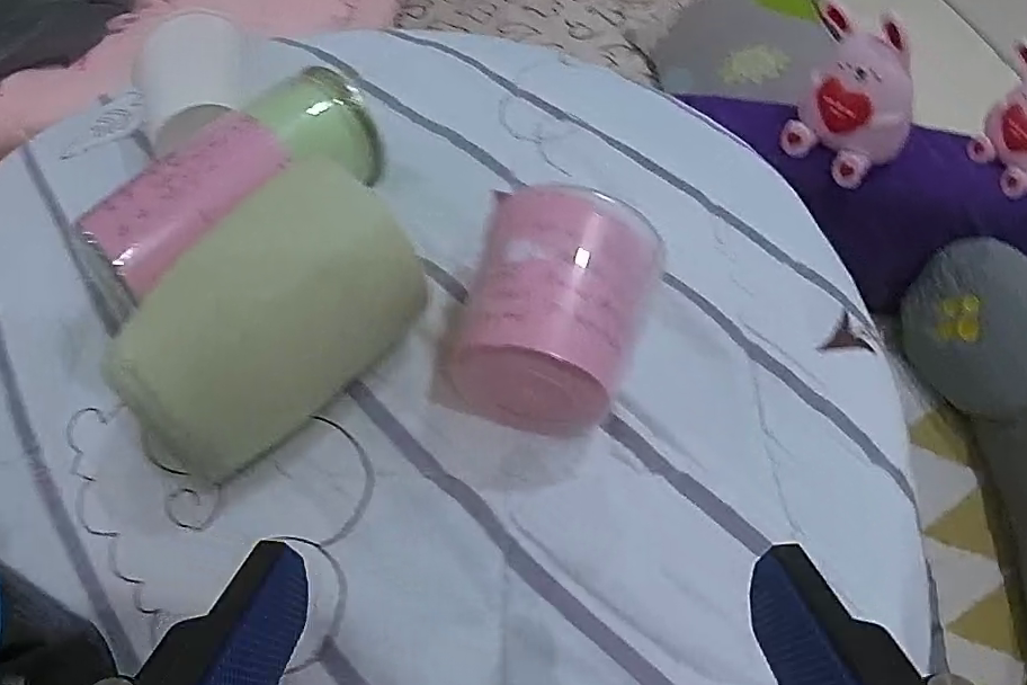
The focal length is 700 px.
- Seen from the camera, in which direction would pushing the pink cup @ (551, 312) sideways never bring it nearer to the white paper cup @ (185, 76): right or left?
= right
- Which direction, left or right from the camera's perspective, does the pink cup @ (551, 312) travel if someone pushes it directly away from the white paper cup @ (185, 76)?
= right
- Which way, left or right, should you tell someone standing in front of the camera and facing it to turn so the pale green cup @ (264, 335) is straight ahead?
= right
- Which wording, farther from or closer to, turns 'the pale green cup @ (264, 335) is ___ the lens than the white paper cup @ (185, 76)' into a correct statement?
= closer to
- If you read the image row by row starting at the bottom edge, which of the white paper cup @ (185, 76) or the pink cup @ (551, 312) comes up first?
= the pink cup
